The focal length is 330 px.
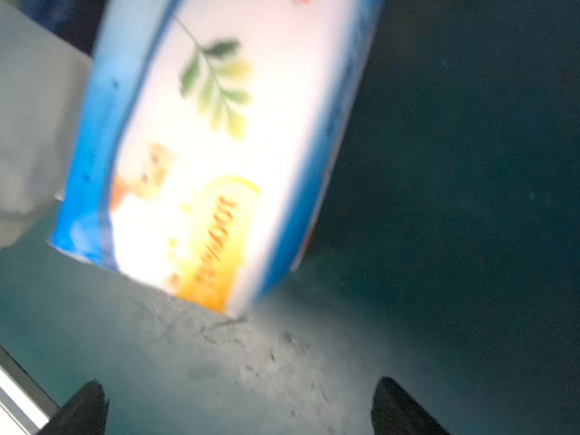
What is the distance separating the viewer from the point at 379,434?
9.5cm

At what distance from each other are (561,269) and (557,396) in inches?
1.99

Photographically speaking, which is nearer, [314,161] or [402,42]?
[314,161]

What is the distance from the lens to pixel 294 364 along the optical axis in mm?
167

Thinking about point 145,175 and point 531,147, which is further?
point 531,147

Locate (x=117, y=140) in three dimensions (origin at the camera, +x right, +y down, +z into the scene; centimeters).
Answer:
(-4.5, -1.9, 7.8)

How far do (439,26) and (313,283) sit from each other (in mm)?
125

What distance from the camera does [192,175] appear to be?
0.078 metres

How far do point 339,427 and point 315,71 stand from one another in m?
0.155

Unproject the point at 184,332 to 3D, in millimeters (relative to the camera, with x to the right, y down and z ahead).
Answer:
(-59, 60, 172)

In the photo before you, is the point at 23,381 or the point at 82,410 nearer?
the point at 82,410

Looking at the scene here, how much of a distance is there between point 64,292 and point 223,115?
0.564ft

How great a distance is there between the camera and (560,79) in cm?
16.4

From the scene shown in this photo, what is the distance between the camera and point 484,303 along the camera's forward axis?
163 millimetres

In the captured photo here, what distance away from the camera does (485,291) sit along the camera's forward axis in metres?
0.163

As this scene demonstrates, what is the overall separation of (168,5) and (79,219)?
0.056 meters

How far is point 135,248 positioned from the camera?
0.255ft

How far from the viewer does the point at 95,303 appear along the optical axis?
17.6 centimetres

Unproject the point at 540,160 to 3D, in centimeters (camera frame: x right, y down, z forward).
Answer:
(10.3, -2.2, 16.3)

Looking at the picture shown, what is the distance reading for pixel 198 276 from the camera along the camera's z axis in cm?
7.8

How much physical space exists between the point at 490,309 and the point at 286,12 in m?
0.147
